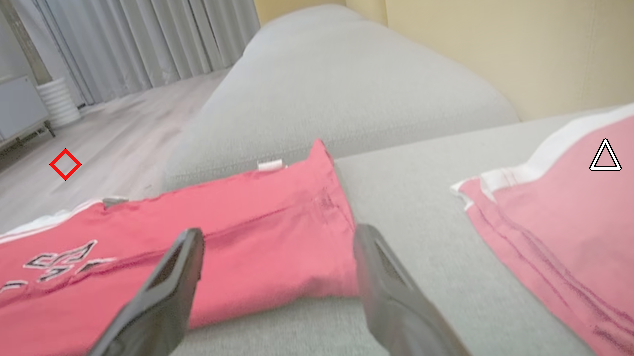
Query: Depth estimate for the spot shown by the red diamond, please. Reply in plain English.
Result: The distance from the camera to the spot shown by the red diamond comes out to 6.2 ft.
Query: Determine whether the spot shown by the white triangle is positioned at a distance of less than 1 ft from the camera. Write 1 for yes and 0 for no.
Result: 1
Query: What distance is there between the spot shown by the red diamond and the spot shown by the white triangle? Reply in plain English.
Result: The real-world distance between the spot shown by the red diamond and the spot shown by the white triangle is approximately 7.5 ft.
